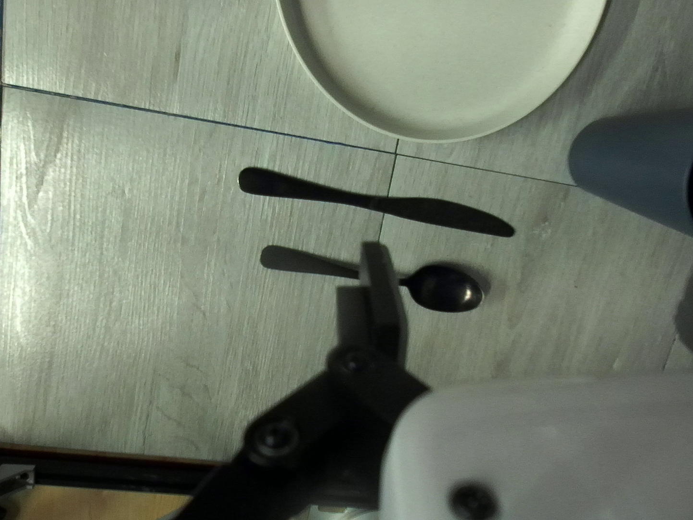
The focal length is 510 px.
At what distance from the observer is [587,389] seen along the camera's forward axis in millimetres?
84

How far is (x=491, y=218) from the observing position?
45.3cm

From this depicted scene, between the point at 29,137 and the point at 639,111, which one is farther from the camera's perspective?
the point at 639,111

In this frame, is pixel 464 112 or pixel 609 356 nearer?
pixel 464 112

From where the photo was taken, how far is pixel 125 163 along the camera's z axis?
1.308ft

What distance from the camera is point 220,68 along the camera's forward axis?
1.284 feet

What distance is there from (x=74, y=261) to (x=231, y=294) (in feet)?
0.42

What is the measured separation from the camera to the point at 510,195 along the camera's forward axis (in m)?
0.45

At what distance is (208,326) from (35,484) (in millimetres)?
201

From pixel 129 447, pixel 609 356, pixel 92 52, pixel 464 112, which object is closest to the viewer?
pixel 92 52

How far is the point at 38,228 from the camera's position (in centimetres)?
40.2

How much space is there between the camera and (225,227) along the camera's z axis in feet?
1.39

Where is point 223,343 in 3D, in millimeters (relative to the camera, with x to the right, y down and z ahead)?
(-108, 73, 450)

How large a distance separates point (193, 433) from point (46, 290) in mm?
178

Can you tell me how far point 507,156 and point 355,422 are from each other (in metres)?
0.38

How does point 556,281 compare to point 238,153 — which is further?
point 556,281

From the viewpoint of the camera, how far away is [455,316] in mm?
474

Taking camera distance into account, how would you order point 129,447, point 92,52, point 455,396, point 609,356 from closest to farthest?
1. point 455,396
2. point 92,52
3. point 129,447
4. point 609,356

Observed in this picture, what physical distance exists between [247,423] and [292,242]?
175mm

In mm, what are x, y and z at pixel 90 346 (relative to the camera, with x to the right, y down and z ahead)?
(-218, 74, 434)

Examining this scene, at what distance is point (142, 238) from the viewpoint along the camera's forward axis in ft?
1.36

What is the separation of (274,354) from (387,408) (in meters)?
0.37

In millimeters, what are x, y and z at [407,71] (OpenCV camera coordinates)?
(47, -147, 409)
